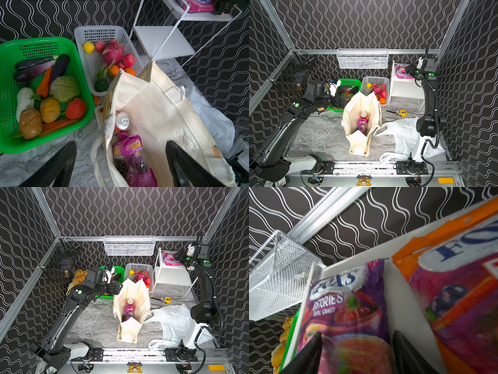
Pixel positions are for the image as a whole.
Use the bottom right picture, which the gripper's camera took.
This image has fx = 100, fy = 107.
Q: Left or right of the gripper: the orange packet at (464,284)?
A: Right.
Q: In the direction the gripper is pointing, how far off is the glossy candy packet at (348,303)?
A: 2cm.
